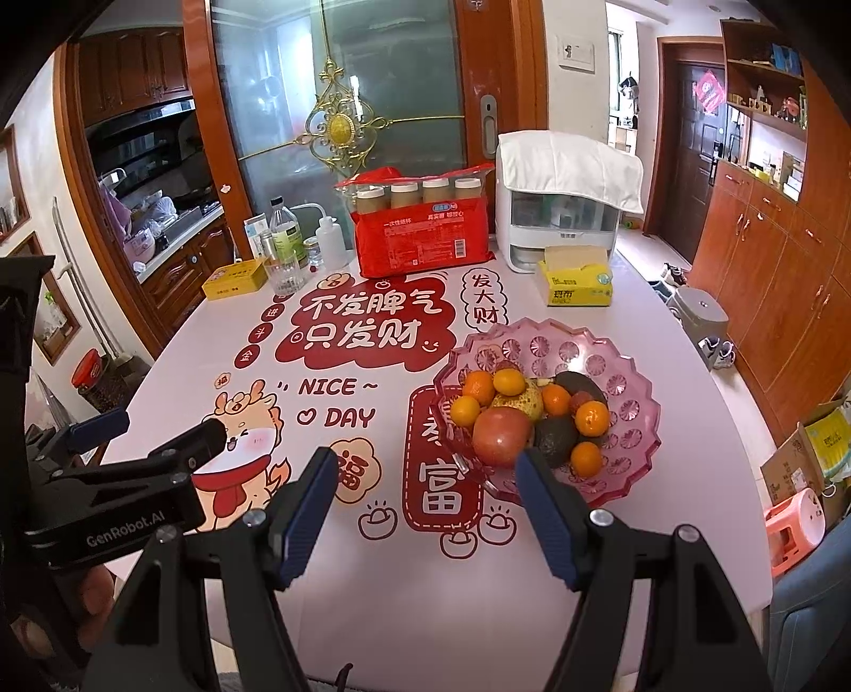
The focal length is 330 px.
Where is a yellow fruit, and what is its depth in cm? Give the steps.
Position in the image: (465, 409)
Endpoints: (457, 425), (471, 396)
Span in the image = √((471 − 457)² + (425 − 396)²) = 32 px
Real span ≈ 3.5 cm
Distance = focal length × real span / span in the image = 330 × 3.5 / 32 = 36.1 cm
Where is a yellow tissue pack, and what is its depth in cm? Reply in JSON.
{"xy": [574, 274], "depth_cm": 53.5}
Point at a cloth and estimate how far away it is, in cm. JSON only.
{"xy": [539, 162], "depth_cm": 46.7}
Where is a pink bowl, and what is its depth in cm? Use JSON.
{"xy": [545, 349], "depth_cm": 43.2}
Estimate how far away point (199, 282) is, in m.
1.450
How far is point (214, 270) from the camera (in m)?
1.566
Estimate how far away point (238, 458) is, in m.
0.392
